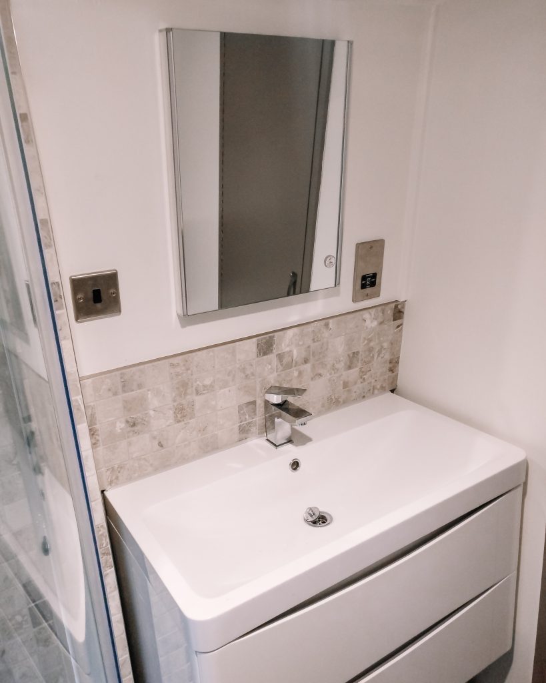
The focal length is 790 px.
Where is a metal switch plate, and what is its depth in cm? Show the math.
Position in the image: (368, 269)
Endpoints: (363, 301), (373, 239)
Apparent span = sqrt((373 - 363)^2 + (301 - 239)^2) = 63 px
True span ≈ 14.1 cm
Distance from the camera = focal length * true span / apparent span = 790 * 14.1 / 63 = 176.8 cm
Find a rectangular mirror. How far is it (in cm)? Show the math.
Position in the image: (255, 164)
Endpoints: (255, 301), (257, 35)
Apparent span = sqrt((257 - 255)^2 + (301 - 35)^2) = 266 px
True span ≈ 51.9 cm
Distance from the camera = focal length * true span / apparent span = 790 * 51.9 / 266 = 154.1 cm
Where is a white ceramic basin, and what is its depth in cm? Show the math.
Position in the image: (264, 506)
Endpoints: (151, 564), (510, 445)
Apparent span = sqrt((510 - 151)^2 + (564 - 445)^2) = 378 px
True span ≈ 75.5 cm
Distance from the camera = focal length * true span / apparent span = 790 * 75.5 / 378 = 157.8 cm
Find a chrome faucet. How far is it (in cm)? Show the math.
Position in the image: (283, 414)
Endpoints: (278, 447), (285, 387)
Apparent span = sqrt((285 - 278)^2 + (447 - 387)^2) = 60 px
True span ≈ 13.0 cm
Distance from the camera = focal length * true span / apparent span = 790 * 13.0 / 60 = 171.2 cm
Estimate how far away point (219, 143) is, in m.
1.48
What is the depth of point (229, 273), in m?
1.57
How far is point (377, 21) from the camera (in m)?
1.62
